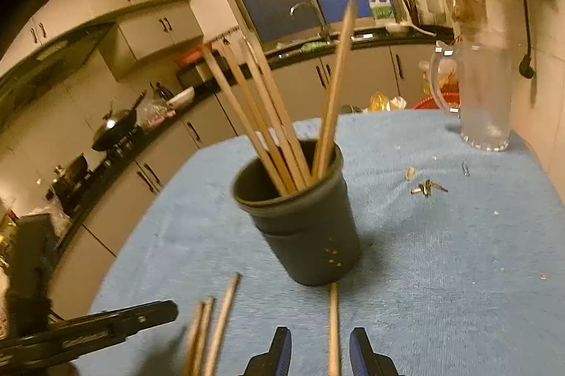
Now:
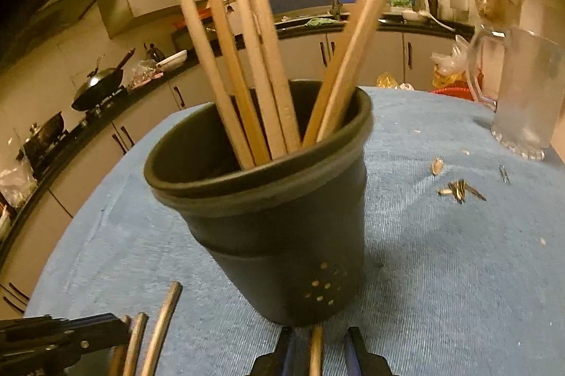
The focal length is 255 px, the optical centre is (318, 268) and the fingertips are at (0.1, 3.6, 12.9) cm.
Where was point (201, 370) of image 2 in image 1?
[259, 323]
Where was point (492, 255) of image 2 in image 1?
[450, 228]
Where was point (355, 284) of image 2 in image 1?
[353, 254]
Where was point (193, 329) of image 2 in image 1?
[251, 299]
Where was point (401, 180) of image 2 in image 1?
[384, 187]
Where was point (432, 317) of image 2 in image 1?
[407, 271]
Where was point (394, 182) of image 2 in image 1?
[379, 189]
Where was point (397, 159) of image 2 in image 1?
[381, 172]
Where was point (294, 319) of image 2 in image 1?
[318, 279]
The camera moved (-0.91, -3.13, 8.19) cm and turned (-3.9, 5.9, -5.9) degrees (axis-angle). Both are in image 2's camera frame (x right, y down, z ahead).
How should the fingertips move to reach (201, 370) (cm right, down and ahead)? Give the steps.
Match in image 1: (259, 323)
Lens distortion: too large to triangulate
Depth ≈ 12.5 cm
Right of the camera ≈ -6.6 cm
Down from the camera ≈ 5.8 cm
From the fingertips = (right, down, depth) - fingertips = (-6.6, 5.8, 12.5) - (0.1, 3.6, 12.9) = (-6.7, 2.2, -0.4) cm
Would the fingertips close on that exact spot? no
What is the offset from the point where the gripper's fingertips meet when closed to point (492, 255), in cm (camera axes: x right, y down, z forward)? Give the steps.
Match in image 1: (450, 228)
Lens distortion: too large to triangulate
Depth ≈ 13.7 cm
Right of the camera ≈ 11.3 cm
Down from the camera ≈ -0.8 cm
From the fingertips = (right, down, depth) - fingertips = (11.3, -0.8, 13.7) - (0.1, 3.6, 12.9) = (11.2, -4.4, 0.8) cm
Would the fingertips close on that exact spot? no
